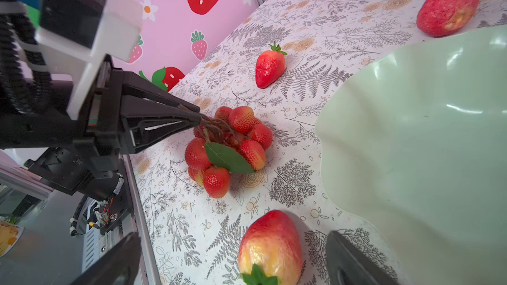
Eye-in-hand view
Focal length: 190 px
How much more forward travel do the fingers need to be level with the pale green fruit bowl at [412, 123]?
About 12.9 centimetres.
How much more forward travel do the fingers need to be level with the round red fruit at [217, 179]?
About 12.5 centimetres.
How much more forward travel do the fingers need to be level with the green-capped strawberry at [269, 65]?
About 33.2 centimetres.
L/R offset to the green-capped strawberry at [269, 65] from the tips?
About 7.6 centimetres to the right, I think.
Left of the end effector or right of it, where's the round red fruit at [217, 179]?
Left!
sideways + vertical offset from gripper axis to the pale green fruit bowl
20.1 centimetres to the right and 0.3 centimetres up to line up with the pale green fruit bowl.
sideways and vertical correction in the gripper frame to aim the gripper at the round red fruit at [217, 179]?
To line the gripper up with the round red fruit at [217, 179] in its own frame, it should move 1.8 centimetres to the left and 6.3 centimetres down.
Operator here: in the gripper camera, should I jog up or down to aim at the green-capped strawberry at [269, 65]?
Up, in the camera frame.
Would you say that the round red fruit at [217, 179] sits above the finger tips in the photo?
Yes.
